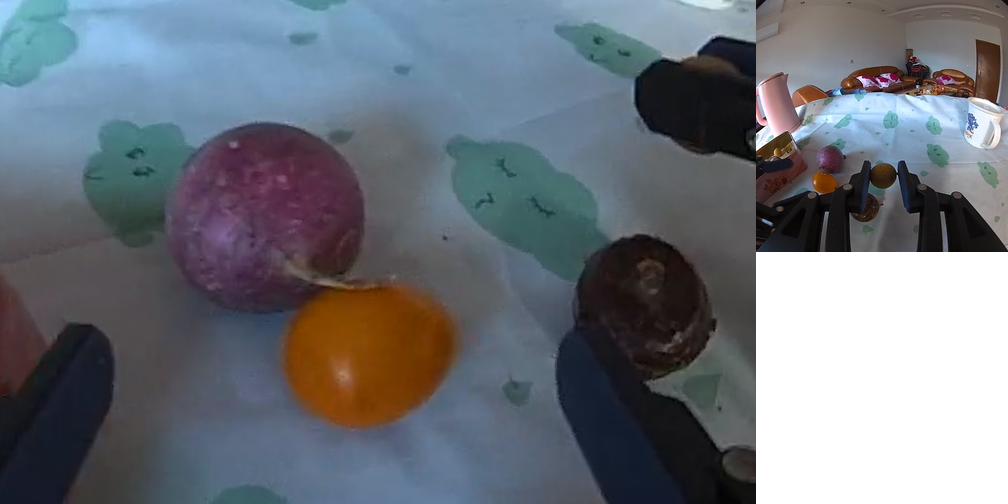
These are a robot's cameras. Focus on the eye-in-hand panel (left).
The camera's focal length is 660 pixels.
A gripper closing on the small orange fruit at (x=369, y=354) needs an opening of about 4 centimetres.
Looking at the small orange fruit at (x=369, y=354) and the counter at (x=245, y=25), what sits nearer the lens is the small orange fruit.
